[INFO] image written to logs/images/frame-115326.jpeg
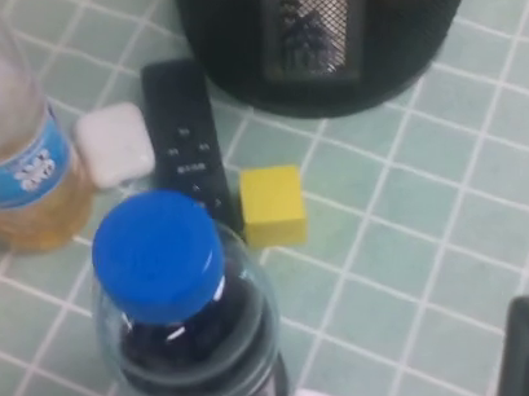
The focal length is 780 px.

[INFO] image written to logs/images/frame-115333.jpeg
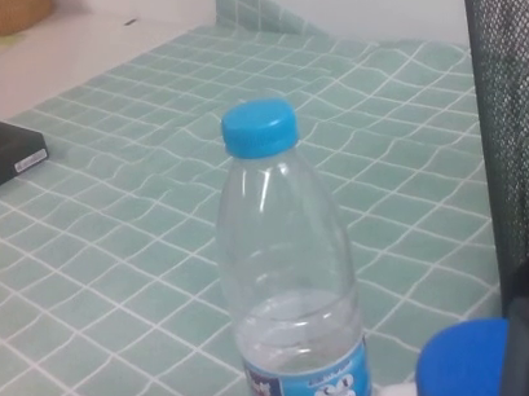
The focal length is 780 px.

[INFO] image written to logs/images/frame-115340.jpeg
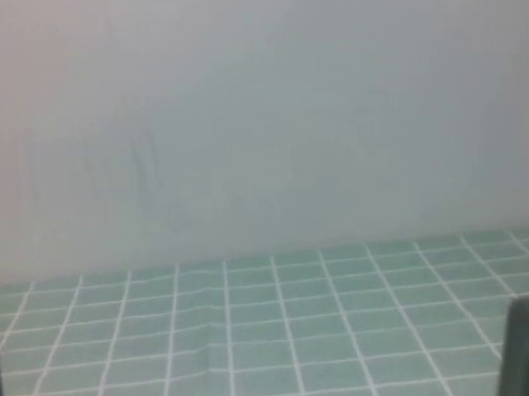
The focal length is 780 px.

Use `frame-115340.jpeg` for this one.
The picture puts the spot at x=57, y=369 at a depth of 61.6 centimetres.
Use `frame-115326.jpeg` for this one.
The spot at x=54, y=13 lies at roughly 56.8 centimetres from the camera.
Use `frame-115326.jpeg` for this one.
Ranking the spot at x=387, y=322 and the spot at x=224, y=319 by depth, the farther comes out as the spot at x=387, y=322.
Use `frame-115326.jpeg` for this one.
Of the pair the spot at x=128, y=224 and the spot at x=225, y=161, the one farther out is the spot at x=225, y=161.
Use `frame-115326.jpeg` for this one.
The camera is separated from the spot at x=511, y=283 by 46.0 centimetres.
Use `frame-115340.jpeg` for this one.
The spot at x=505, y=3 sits 71.4 centimetres from the camera.
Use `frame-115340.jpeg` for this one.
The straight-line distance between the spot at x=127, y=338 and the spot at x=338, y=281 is 20.2 centimetres.
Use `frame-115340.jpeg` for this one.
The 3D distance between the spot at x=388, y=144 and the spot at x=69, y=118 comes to 30.2 centimetres.
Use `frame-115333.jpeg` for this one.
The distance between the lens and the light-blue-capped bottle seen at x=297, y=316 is 36.2 centimetres.
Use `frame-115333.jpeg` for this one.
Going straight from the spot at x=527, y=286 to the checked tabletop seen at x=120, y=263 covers 37.2 centimetres.
